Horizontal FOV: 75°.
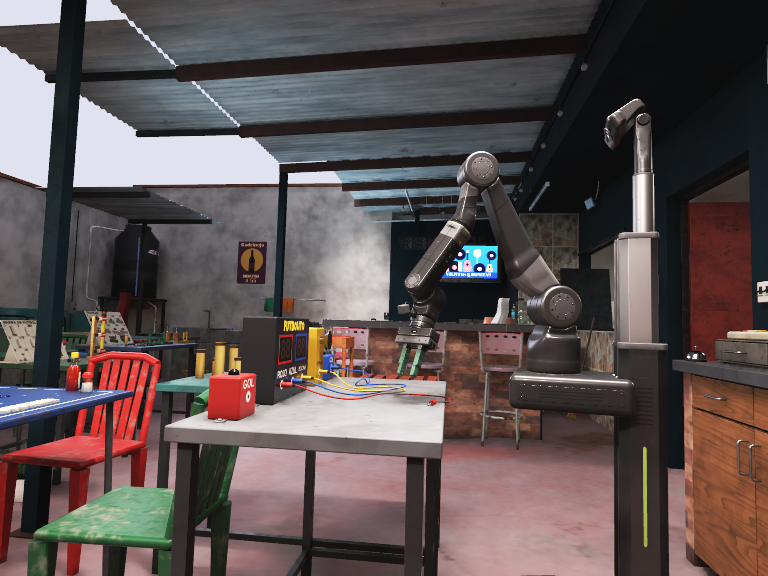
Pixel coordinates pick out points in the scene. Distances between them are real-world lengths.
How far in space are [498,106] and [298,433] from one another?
404.0 cm

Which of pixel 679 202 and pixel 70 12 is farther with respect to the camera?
pixel 679 202

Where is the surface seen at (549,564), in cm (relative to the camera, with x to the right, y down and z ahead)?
(72.5, 121.1, 220.0)

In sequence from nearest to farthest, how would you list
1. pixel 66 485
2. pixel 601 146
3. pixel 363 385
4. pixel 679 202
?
1. pixel 363 385
2. pixel 66 485
3. pixel 679 202
4. pixel 601 146

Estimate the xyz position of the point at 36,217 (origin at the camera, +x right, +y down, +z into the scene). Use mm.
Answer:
(-4719, -957, 6823)

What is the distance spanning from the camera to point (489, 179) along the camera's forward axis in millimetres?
1370

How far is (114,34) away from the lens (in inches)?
126.13

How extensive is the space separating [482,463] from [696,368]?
2.003m

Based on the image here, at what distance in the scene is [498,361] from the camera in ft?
15.599

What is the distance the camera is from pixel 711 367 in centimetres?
202.9

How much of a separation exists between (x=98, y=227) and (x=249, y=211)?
7.617 feet

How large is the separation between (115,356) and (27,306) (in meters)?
5.383

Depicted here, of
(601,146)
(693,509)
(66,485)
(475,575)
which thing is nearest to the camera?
(475,575)

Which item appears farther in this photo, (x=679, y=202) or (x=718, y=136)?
(x=679, y=202)

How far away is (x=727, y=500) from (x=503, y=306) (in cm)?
274.5

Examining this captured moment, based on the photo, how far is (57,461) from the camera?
204.0 centimetres

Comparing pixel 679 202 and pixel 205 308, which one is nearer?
pixel 679 202

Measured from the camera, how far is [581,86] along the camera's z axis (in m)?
3.508

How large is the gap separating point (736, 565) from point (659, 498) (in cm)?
108.4

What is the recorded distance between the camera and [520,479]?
134.67 inches

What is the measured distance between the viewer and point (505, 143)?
5.234 meters

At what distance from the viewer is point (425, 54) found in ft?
11.112

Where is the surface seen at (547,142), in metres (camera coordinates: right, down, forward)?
(1.540, -1.370, 4.731)
